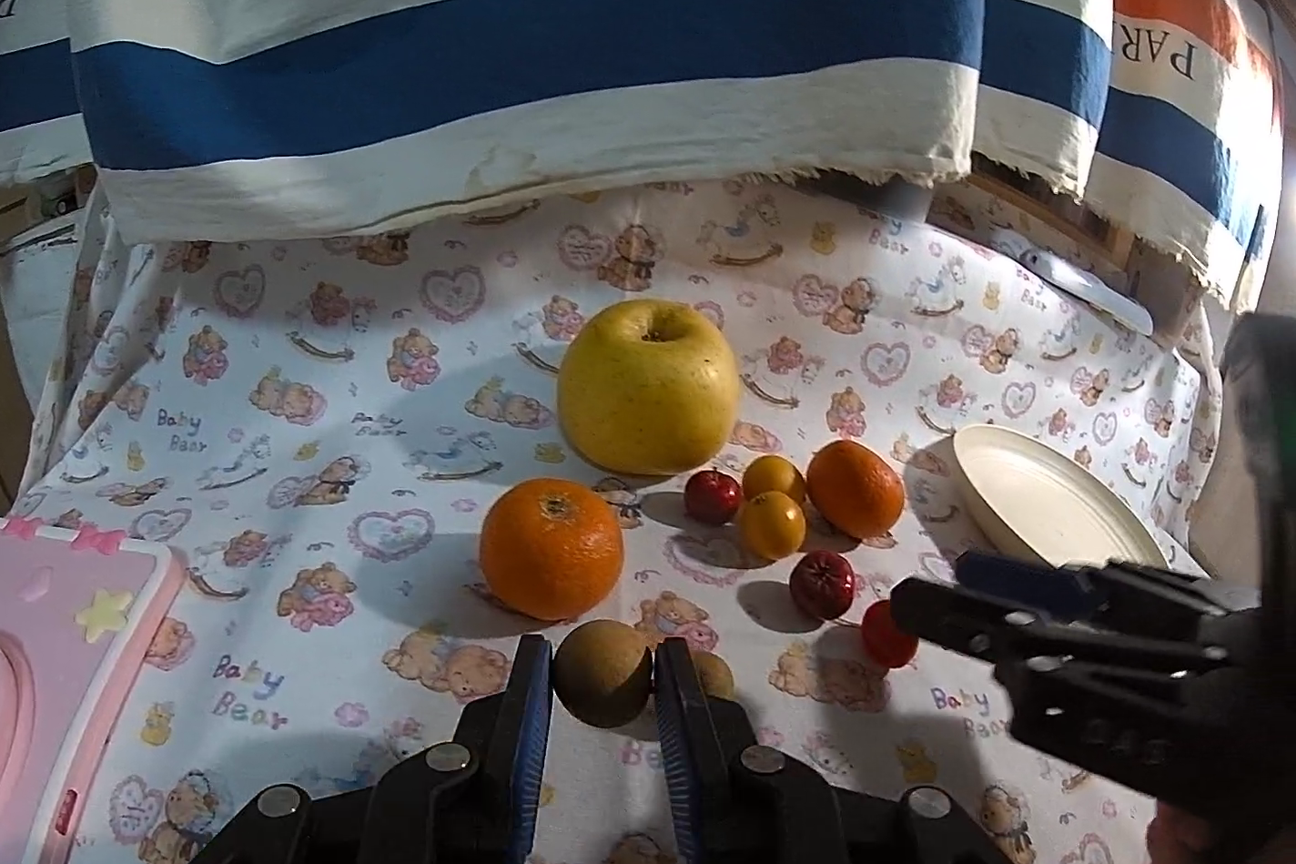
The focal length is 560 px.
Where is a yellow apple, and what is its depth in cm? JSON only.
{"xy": [646, 378], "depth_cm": 22.3}
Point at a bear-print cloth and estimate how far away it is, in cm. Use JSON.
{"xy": [313, 415], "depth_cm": 28.5}
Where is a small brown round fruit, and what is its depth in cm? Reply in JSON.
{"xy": [601, 662], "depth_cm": 11.0}
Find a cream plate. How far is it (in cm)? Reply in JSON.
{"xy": [1031, 497], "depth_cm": 29.8}
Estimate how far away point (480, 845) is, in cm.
6.3
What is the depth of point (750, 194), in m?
0.252
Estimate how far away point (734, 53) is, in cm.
16.5
